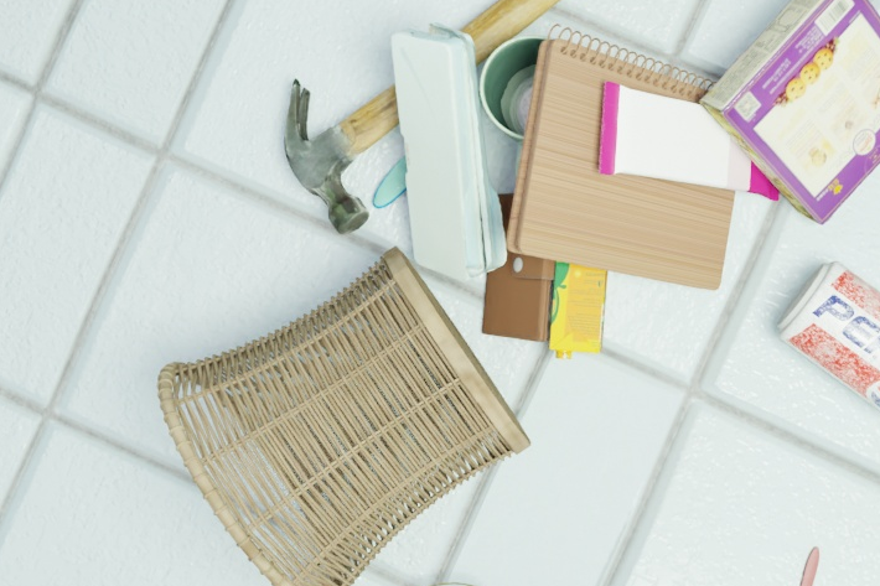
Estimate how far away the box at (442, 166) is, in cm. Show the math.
Edge pixels: (429, 26), (465, 277)
Actual size: about 19.9 cm
Size in the image = sqrt((465 - 429)^2 + (277 - 26)^2) = 254 px
Focal length: about 1140 px
Distance = focal length * actual size / size in the image = 1140 * 19.9 / 254 = 89.3 cm
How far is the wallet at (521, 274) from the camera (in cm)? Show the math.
Edge pixels: (512, 194), (498, 336)
Actual size: about 11.7 cm
Size in the image = sqrt((512 - 498)^2 + (336 - 194)^2) = 143 px
Distance = focal length * actual size / size in the image = 1140 * 11.7 / 143 = 93.3 cm
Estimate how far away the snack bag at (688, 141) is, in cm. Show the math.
Edge pixels: (598, 163), (779, 192)
Actual size: about 14.4 cm
Size in the image = sqrt((779 - 598)^2 + (192 - 163)^2) = 183 px
Distance = focal length * actual size / size in the image = 1140 * 14.4 / 183 = 89.7 cm
